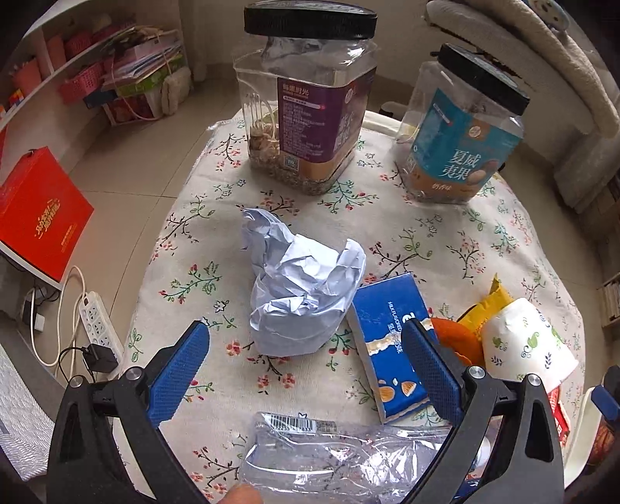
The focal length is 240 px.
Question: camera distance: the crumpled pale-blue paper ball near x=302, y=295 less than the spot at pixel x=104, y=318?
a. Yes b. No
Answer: a. Yes

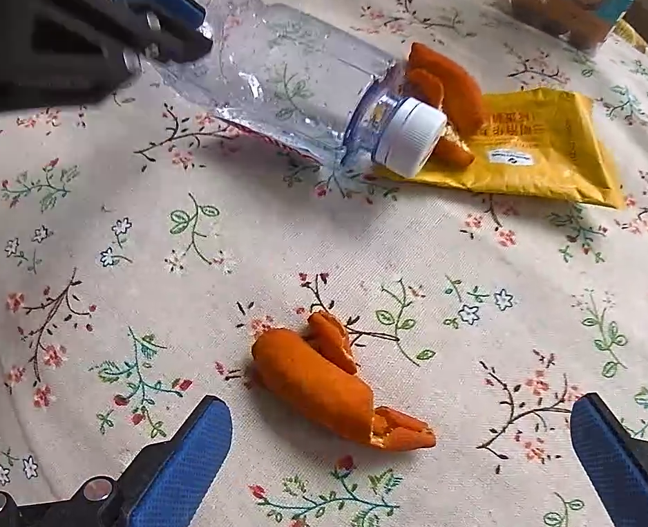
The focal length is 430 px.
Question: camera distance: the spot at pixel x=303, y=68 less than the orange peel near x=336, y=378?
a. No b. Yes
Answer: a. No

